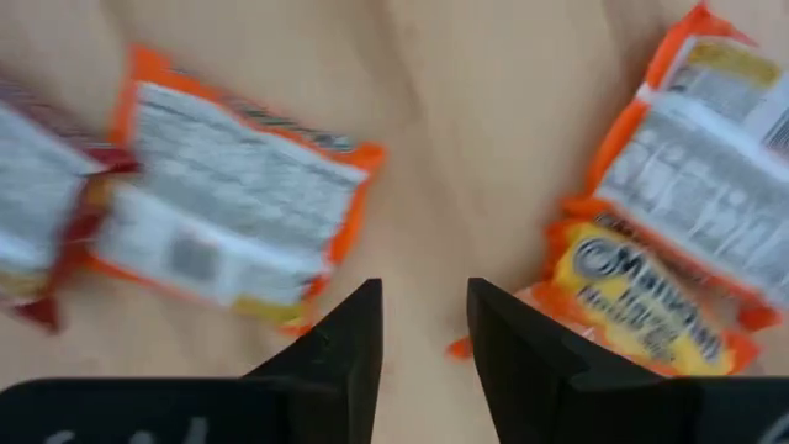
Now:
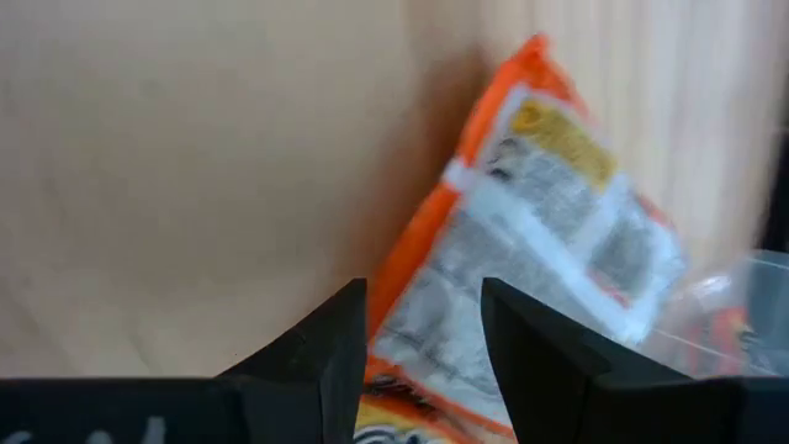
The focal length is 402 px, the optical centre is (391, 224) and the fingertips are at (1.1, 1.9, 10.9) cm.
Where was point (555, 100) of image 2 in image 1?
[720, 38]
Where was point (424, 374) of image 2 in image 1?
[629, 205]
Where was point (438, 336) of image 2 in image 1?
[639, 183]
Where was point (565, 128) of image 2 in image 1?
[729, 54]
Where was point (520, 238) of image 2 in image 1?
[697, 123]
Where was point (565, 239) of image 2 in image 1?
[737, 122]
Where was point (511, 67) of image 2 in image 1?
[681, 25]
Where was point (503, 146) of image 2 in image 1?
[680, 72]
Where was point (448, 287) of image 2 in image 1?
[644, 153]
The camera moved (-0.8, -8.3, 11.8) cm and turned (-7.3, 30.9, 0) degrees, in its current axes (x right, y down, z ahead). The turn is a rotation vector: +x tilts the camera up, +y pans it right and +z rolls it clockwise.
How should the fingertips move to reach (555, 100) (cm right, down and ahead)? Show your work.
Same point in image 1: (720, 38)
Lens distortion: small
Corrected for the turn = (720, 38) rotated by (7.3, -30.9, 0) degrees = (459, 23)
Shift in x = 459 − 555 = -96 px
Pixels from centre = 459 − 391 = 68 px
Depth = (focal length × move right − pixels from centre × move ahead) / shift = (402 × (-0.8) − 68 × 11.8) / (-96) = (-321.6 − 802.4) / (-96) = -1124 / (-96) = 11.7 cm
Right of the camera = (x − centre x) × depth / focal length = (555 − 391) × 11.7 / 402 = 4.8 cm
Down from the camera = (y − centre y) × depth / focal length = (100 − 224) × 11.7 / 402 = -3.6 cm
Offset = (right, down, depth) − fingertips = (4.8, -3.6, 11.7) − (1.1, 1.9, 10.9) = (3.7, -5.5, 0.8) cm
Is that point where the fingertips would close? no
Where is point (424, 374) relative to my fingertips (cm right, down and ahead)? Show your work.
Same point in image 1: (629, 205)
Lens distortion: small
Corrected for the turn = (629, 205) rotated by (7.3, -30.9, 0) degrees = (390, 158)
Shift in y = 158 − 374 = -216 px
Pixels from centre = 158 − 224 = -66 px
Depth = (focal length × move down − pixels from centre × move ahead) / shift = (402 × (-8.3) − (-66) × 11.8) / (-216) = (-3336.6 − (-778.8)) / (-216) = -2557.8 / (-216) = 11.8 cm
Right of the camera = (x − centre x) × depth / focal length = (424 − 391) × 11.8 / 402 = 1.0 cm
Down from the camera = (y − centre y) × depth / focal length = (374 − 224) × 11.8 / 402 = 4.4 cm
Offset = (right, down, depth) − fingertips = (1.0, 4.4, 11.8) − (1.1, 1.9, 10.9) = (-0.1, 2.5, 0.9) cm
Is that point where the fingertips would close? no
